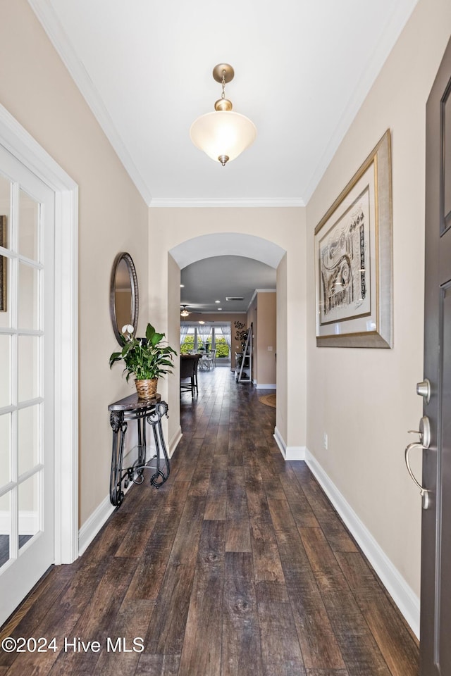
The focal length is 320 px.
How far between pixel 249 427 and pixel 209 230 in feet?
9.13

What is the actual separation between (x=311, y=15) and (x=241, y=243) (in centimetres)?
218

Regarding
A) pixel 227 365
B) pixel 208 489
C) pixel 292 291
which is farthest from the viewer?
pixel 227 365

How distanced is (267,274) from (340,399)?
5.01m

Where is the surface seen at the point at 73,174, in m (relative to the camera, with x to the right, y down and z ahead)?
(-0.84, -0.90, 1.75)

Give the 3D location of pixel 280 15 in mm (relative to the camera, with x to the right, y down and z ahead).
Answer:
(251, -1468, 1448)

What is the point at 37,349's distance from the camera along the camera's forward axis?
62.5 inches

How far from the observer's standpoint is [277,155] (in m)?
2.55

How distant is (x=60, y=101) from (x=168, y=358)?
232 cm

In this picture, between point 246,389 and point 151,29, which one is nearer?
point 151,29

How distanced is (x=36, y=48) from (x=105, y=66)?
0.43 m

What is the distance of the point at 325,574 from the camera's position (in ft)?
5.37

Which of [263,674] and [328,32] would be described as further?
[328,32]

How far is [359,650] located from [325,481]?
1.34 meters

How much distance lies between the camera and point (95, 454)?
2.04 metres

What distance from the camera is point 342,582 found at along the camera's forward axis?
1.58 meters

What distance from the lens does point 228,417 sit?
521cm

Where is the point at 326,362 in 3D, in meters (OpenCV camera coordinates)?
(0.82, 0.20, 2.60)

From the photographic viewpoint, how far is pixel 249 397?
23.7 feet

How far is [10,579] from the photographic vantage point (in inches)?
54.1

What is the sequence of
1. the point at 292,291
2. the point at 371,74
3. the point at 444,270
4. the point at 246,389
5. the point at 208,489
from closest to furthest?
the point at 444,270 → the point at 371,74 → the point at 208,489 → the point at 292,291 → the point at 246,389

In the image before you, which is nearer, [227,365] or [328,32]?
[328,32]

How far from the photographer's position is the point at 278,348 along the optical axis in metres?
3.96
